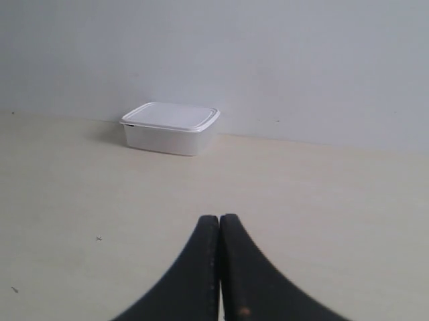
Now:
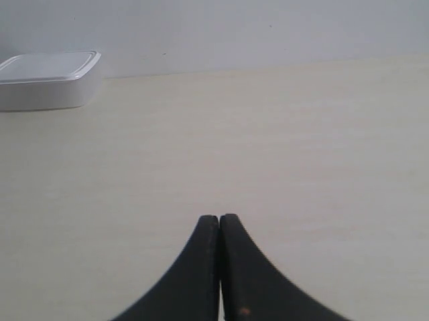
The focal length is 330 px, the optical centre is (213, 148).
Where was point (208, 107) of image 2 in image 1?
[315, 180]
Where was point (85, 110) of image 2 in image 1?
[198, 160]
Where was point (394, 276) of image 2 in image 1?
out of view
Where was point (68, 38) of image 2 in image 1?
[197, 95]
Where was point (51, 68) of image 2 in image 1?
[178, 119]
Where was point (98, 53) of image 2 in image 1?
[218, 111]
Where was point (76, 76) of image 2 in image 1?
[198, 130]
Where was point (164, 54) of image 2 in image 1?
[278, 121]
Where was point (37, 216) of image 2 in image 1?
[146, 253]
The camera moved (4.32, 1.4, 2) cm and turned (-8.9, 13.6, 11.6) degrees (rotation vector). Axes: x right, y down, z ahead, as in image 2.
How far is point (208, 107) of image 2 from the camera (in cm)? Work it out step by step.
Same point in image 1: (315, 180)
Lens distortion: small
With the camera's turn undone = (315, 180) rotated by (8.9, -13.6, -11.6) degrees = (233, 116)
Shift in x = 233 - 208 = 25 px
Pixels from centre = 233 - 213 = 20 px
Depth = (focal length * move right - pixels from centre * move ahead) / shift = (330 * 4.32 - 20 * 2) / 25 = (1425.6 - 40) / 25 = 1385.6 / 25 = 55.4 cm
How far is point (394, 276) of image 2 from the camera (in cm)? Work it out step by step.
Same point in image 1: out of view, so can't triangulate
Depth ≈ 28.7 cm
